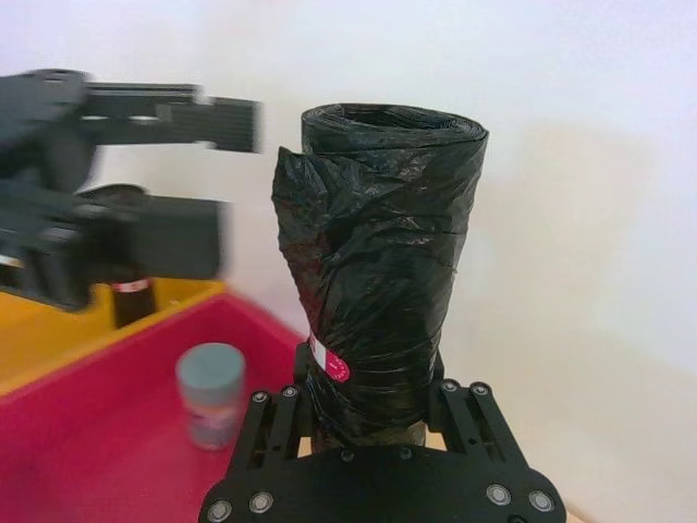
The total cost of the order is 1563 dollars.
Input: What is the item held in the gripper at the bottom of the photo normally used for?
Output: Holding and disposing of rubbish
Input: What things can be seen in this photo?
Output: There is a roll of black plastic bags, two black grippers, a red bin, a yellow bin, a small container with a grey-green lid, a dark bottle-like object and a pale wall.
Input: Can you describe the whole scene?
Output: A black gripper at the bottom of the view holds a roll of black plastic bags upright against a pale wall. Another black robot gripper reaches in from the left, blurred. Below it are a red bin with a small lidded container inside and a yellow bin with a dark bottle-like object.
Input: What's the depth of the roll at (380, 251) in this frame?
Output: About 10.0 centimetres.
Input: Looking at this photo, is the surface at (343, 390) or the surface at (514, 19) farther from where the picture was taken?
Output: That would be the surface at (514, 19).
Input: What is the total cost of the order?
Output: The total cost of the order is 1563 dollars.
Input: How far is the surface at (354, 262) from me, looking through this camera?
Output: It's roughly 10.3 centimetres from the lens.
